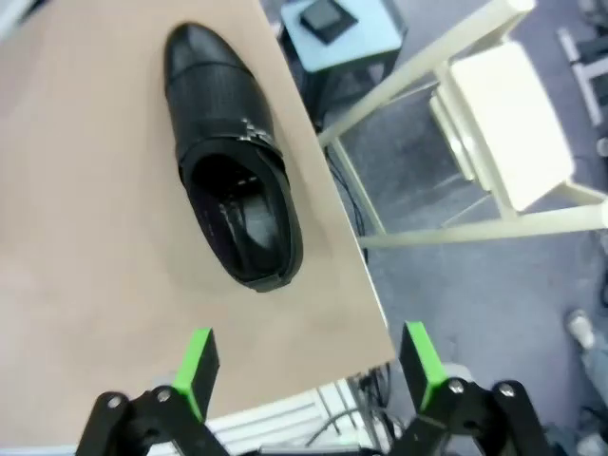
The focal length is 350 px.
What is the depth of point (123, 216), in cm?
33.6
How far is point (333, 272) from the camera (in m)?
0.349
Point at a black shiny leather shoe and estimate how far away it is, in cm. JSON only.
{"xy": [260, 227], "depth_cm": 30.9}
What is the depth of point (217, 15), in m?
0.317
